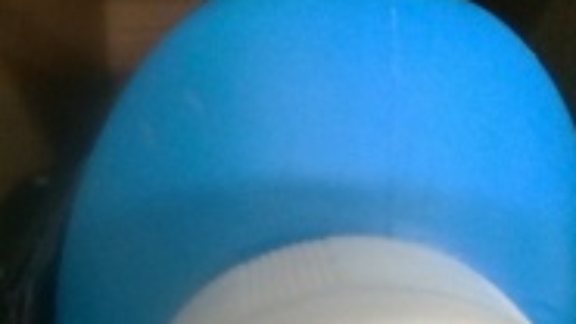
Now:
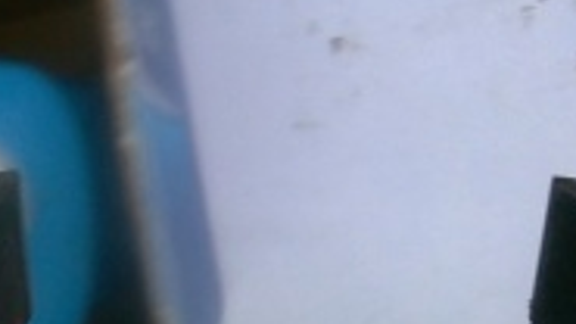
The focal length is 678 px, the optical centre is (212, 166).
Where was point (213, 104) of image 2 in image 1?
hidden
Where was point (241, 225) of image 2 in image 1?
hidden
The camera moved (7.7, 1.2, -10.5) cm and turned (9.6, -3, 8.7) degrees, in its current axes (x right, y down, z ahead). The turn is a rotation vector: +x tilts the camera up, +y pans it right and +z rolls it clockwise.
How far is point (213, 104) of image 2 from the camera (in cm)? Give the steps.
Match in image 1: hidden, so can't triangulate
Estimated depth ≈ 32.8 cm
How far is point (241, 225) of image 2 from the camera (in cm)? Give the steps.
Match in image 1: hidden, so can't triangulate
Estimated depth ≈ 33.3 cm
